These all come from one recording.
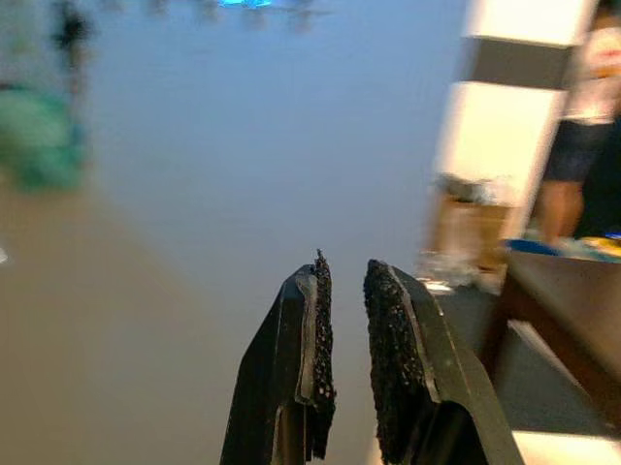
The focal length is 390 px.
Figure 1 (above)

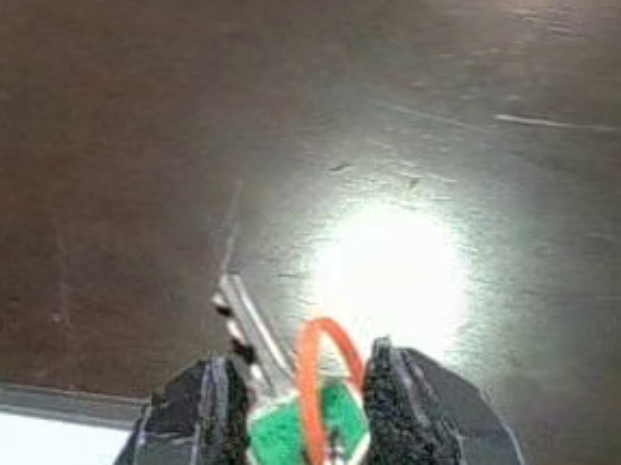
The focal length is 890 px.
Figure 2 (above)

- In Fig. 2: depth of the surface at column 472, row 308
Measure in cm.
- 16.6cm
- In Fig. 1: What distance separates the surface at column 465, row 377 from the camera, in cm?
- 7.1cm
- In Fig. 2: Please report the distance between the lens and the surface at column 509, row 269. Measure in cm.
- 17.0cm
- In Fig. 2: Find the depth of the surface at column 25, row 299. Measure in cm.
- 17.3cm
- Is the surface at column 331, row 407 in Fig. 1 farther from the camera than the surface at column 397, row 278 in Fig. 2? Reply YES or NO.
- NO
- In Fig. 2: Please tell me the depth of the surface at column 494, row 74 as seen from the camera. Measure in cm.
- 19.6cm
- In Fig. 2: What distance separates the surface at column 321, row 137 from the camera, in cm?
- 19.0cm
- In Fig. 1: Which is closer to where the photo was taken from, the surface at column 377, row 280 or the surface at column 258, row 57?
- the surface at column 377, row 280
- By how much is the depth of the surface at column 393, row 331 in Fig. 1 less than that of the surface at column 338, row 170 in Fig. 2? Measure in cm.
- 10.4cm
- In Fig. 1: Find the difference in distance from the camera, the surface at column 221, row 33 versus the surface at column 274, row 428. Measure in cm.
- 31.0cm
